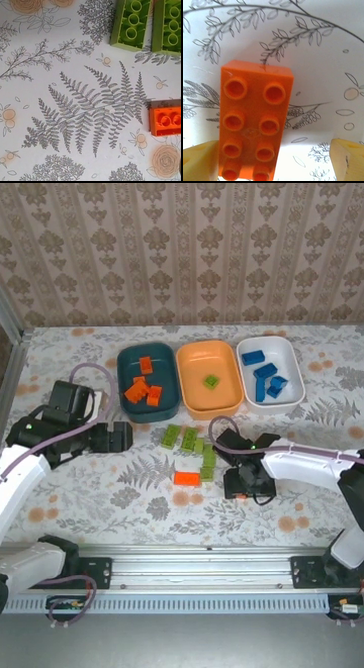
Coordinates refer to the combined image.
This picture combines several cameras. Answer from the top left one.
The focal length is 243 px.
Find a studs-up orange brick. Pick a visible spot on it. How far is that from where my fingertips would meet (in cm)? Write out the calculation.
Where the fingertips would meet: pixel (59, 157), depth: about 9.4 cm
Studs-up orange brick: pixel (176, 119), depth: about 28.5 cm
Ahead = object depth - fingertip depth = 28.5 - 9.4 = 19.1 cm
Right of the fingertips: about 14.2 cm
Down from the fingertips: about 2.6 cm
Distance = sqrt(ahead^2 + right^2 + down^2) = sqrt(19.1^2 + 14.2^2 + 2.6^2) = 23.9 cm
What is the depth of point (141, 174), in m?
0.280
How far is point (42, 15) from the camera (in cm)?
27.0
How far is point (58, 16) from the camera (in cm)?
27.3
